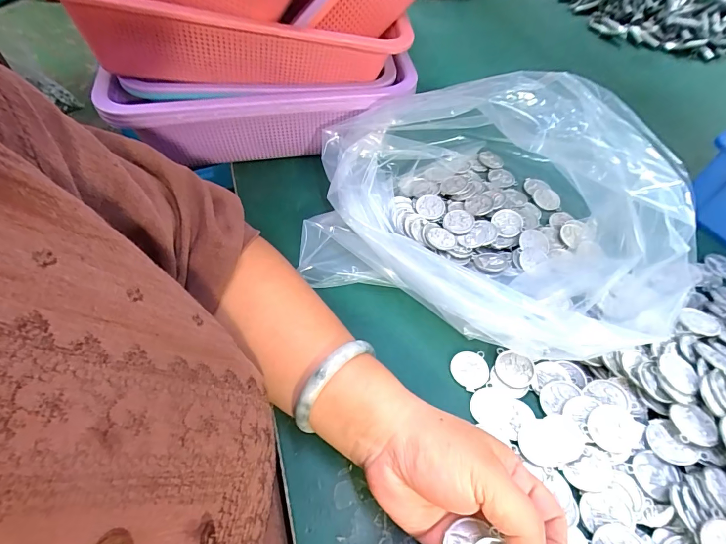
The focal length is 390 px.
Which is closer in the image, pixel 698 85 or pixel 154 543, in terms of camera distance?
pixel 154 543

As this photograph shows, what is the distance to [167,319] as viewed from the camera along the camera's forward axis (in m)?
0.177

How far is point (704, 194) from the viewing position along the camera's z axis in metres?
0.399

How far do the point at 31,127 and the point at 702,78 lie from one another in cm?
83.8

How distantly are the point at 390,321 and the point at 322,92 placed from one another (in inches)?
8.75

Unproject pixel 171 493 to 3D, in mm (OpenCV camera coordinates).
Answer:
(-76, 88, 154)

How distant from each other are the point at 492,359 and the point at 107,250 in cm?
27.0

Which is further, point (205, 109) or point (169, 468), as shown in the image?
point (205, 109)

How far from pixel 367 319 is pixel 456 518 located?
6.35 inches

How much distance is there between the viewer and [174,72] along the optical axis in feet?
1.127

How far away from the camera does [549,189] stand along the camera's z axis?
17.21 inches

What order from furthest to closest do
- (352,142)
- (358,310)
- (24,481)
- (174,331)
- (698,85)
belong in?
(698,85) → (352,142) → (358,310) → (174,331) → (24,481)

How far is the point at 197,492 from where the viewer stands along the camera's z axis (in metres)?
0.164

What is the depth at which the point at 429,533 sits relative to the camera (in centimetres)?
22.0

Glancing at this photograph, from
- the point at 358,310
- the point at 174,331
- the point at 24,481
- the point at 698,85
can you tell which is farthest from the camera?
the point at 698,85

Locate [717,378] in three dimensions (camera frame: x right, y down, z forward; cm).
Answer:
(24.7, 7.4, 27.0)

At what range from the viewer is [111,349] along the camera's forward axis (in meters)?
0.156

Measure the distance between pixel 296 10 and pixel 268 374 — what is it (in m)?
0.291

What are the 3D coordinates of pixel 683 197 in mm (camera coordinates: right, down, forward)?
(215, -50, 261)

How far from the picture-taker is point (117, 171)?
193 millimetres

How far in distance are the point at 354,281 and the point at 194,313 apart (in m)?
0.173

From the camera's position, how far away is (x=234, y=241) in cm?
25.7
